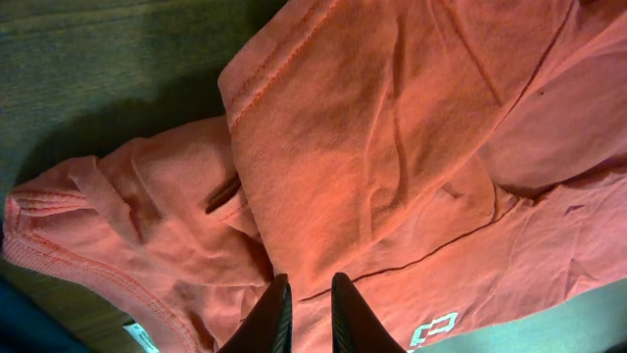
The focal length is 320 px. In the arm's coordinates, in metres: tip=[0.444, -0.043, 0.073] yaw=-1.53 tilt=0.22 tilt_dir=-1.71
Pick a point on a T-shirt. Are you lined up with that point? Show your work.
T-shirt: pixel (392, 128)
Going straight down, the gripper lands at: (286, 195)
Error right in the picture ≈ 0.052 m
Error up in the picture ≈ 0.024 m
Picture right, in the arm's axes = (cos(yaw), sin(yaw)) = (cos(-1.53), sin(-1.53)) = (0.041, -0.999)
Picture up, in the arm's axes = (-sin(yaw), cos(yaw)) = (0.999, 0.041)
Move = error right × picture right + error up × picture up = 0.052 × (0.041, -0.999) + 0.024 × (0.999, 0.041) = (0.026, -0.051) m
New position = tip + move = (0.444, -0.043) + (0.026, -0.051) = (0.470, -0.094) m
Distance to move = √(0.026² + (-0.051)²) = 0.057 m
Lined up (within 0.02 m)? 0.057 ≥ 0.02, so no
